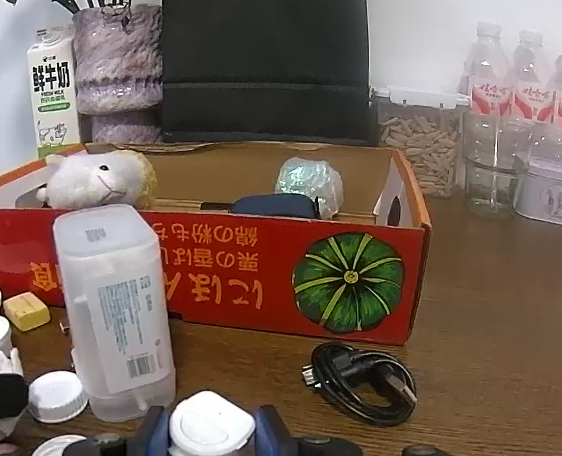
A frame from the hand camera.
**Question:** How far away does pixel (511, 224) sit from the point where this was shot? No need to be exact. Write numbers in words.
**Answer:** forty-nine centimetres

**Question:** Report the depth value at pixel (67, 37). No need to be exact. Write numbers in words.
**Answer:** sixty-two centimetres

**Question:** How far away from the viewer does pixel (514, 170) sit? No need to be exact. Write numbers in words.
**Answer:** fifty-one centimetres

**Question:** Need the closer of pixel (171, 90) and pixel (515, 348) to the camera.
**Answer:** pixel (515, 348)

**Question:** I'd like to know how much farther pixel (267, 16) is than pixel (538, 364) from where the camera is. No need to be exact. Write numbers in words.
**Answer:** twenty-nine centimetres

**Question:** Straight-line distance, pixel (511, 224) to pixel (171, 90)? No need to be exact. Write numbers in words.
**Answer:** forty-three centimetres

